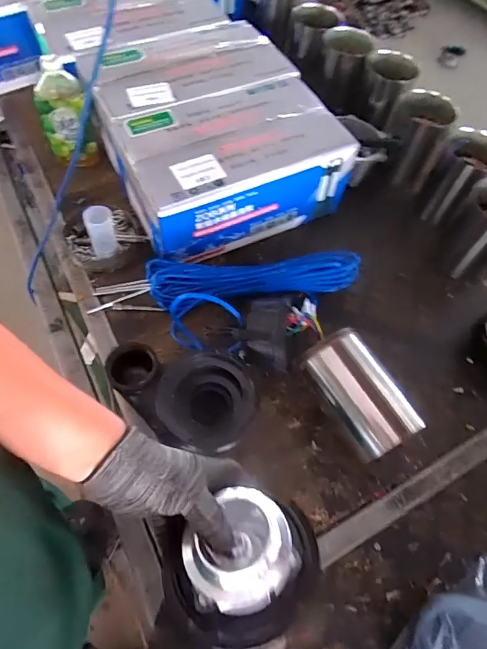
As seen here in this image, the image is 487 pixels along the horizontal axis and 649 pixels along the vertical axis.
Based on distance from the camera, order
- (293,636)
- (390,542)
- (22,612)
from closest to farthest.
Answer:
(22,612)
(293,636)
(390,542)

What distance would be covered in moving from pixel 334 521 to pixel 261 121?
27.37 inches

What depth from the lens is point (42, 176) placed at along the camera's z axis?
0.932m

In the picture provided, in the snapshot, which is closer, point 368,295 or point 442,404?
point 442,404

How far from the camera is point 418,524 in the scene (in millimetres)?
618

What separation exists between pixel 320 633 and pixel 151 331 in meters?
0.512

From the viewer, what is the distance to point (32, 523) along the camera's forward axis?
331 mm

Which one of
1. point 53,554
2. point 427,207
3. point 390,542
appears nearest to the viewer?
point 53,554

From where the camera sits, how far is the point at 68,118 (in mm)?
828

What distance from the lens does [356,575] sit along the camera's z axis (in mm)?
578

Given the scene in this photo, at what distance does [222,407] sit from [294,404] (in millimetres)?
131

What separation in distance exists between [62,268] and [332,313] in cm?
52.5

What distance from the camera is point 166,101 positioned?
2.584 ft

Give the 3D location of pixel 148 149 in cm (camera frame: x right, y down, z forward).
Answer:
(-16.2, -29.9, 71.5)

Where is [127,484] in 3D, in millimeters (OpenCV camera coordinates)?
(-99, 137, 357)

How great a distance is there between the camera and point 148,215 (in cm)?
72.1

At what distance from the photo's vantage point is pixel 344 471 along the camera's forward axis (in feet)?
2.116

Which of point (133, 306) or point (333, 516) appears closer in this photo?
point (333, 516)

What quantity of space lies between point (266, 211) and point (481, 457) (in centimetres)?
55.8

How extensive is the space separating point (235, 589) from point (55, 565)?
14.5 cm

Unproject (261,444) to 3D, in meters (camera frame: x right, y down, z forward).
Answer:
(0.029, 0.192, 0.667)

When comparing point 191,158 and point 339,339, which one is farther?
point 191,158

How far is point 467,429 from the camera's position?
68.9cm
